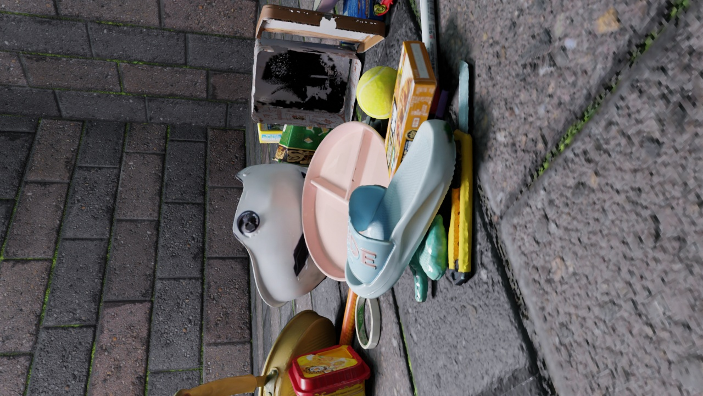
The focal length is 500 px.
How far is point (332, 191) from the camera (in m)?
0.72
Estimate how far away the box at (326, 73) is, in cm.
81.3
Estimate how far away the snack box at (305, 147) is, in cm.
100.7
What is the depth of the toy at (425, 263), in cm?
54.2
